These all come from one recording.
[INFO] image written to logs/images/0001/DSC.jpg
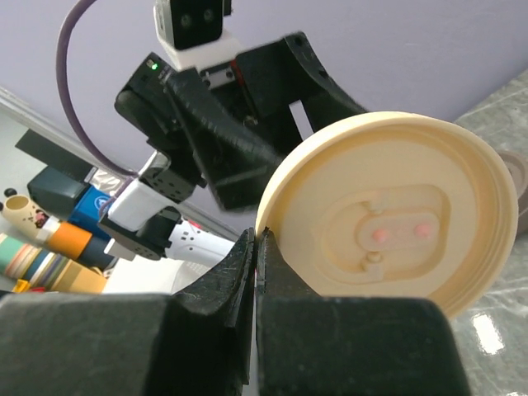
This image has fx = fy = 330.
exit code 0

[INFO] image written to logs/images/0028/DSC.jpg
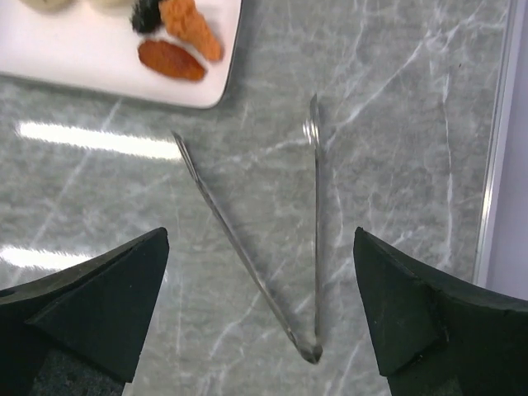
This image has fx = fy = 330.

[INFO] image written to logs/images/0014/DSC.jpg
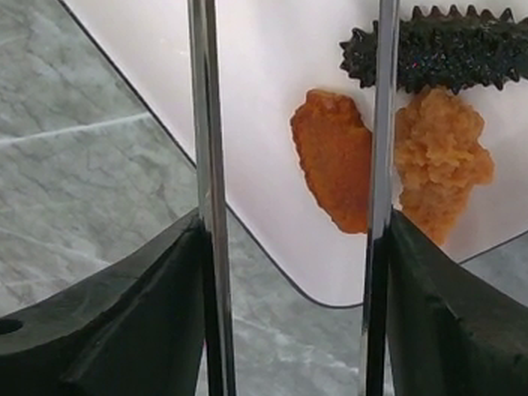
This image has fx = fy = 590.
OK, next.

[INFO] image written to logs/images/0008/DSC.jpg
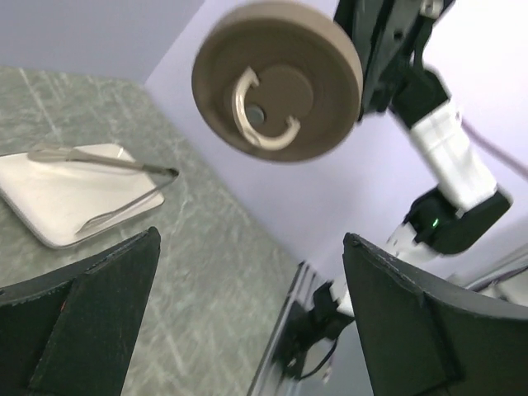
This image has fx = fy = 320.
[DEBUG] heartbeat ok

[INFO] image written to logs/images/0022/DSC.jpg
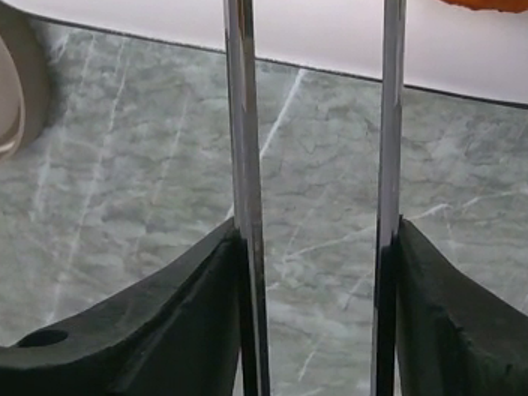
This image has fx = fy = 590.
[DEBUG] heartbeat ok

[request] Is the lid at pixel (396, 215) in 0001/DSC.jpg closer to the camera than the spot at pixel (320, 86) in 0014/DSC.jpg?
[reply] Yes
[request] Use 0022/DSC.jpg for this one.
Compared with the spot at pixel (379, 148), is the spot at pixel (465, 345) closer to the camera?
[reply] Yes
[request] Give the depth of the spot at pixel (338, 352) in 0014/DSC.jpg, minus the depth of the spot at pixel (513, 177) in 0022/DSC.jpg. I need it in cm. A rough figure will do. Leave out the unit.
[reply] 8
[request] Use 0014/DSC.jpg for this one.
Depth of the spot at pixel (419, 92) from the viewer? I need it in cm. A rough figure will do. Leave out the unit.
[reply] 22
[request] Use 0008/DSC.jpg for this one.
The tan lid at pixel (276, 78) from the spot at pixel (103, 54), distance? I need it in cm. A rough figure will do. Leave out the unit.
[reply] 70
